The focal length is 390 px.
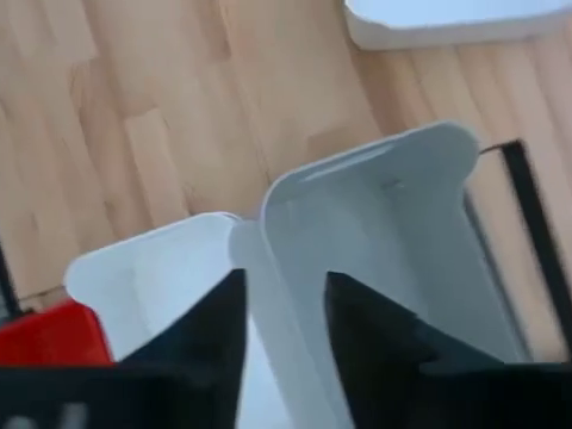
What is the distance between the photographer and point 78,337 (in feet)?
1.214

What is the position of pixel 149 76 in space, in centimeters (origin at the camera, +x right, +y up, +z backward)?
(-14.6, 14.7, -40.1)

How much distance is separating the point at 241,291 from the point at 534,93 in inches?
14.84

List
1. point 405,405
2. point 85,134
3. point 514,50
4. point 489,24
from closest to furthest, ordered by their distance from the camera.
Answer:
point 405,405 < point 489,24 < point 514,50 < point 85,134

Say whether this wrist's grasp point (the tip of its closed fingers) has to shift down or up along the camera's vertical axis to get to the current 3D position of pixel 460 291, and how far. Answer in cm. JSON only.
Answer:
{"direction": "down", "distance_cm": 3.6}

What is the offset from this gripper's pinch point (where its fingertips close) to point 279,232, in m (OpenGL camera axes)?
(-0.008, 0.003, -0.234)

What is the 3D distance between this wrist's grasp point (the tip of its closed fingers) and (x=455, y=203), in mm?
183

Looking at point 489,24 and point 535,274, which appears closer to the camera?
point 489,24

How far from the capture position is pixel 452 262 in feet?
0.937

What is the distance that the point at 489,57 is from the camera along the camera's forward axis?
364mm

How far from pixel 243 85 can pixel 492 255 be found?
0.936ft

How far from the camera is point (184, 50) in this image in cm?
39.6

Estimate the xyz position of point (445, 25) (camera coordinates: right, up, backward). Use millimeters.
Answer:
(125, 150, -318)

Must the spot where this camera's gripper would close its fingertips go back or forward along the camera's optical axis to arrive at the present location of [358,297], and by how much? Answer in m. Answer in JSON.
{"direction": "back", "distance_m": 0.022}

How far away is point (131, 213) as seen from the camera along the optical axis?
0.409 metres

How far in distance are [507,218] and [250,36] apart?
11.76 inches

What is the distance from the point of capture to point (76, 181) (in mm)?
416

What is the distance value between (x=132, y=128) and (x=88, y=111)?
57mm

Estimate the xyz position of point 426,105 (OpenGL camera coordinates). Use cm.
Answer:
(12.9, 10.1, -37.1)

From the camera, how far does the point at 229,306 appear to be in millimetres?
79

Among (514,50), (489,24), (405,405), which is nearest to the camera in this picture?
(405,405)

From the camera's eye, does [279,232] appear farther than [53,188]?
No

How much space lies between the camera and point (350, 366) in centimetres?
8.7

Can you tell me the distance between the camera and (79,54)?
41.0cm

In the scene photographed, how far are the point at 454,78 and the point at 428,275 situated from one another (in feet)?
0.604

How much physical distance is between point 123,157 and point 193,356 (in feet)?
1.294
